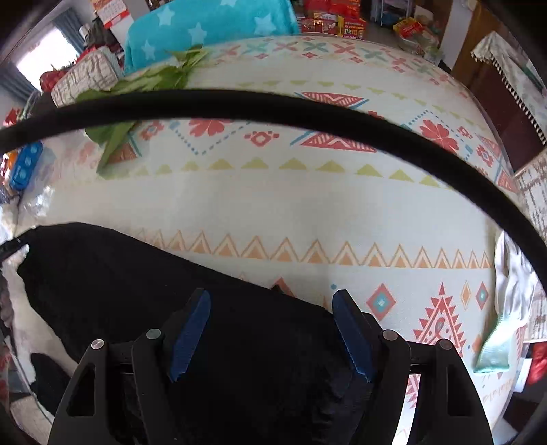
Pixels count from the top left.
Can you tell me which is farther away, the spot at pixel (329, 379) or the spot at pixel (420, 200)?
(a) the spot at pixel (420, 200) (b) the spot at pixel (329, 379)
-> a
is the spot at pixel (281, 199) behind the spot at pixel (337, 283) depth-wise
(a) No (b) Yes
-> b
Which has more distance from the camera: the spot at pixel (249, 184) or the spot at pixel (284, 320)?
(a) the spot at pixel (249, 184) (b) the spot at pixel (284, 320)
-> a
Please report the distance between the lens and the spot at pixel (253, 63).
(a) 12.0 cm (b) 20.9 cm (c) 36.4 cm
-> b
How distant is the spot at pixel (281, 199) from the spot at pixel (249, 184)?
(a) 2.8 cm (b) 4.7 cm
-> a
